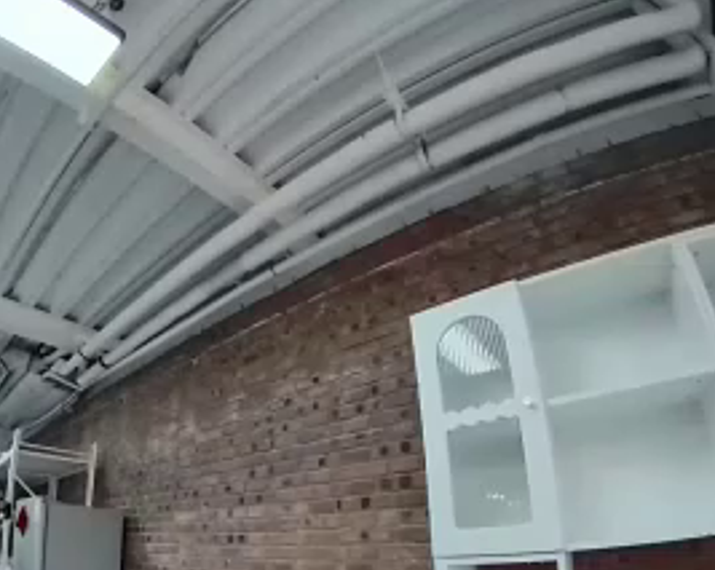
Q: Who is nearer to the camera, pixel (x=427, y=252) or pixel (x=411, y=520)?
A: Pixel (x=411, y=520) is nearer.
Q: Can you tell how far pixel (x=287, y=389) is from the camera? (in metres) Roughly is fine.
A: Its depth is about 1.7 m.
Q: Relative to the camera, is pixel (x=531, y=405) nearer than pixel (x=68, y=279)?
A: Yes.
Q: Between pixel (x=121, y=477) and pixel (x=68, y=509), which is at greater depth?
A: Pixel (x=121, y=477) is farther.
